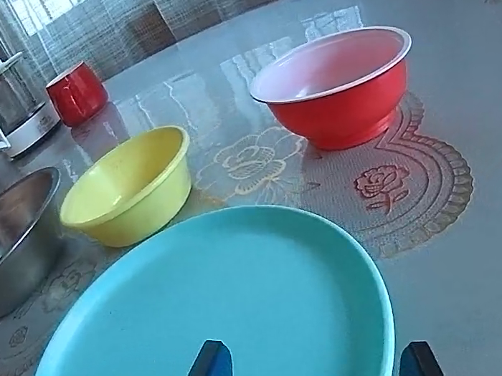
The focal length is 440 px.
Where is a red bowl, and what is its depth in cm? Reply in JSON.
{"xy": [325, 97], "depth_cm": 24.7}
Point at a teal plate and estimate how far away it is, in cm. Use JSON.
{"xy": [270, 281], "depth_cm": 22.6}
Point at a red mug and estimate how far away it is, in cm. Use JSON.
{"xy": [79, 94], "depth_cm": 60.1}
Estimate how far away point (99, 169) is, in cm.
33.7
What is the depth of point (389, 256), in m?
0.21
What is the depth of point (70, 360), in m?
0.23
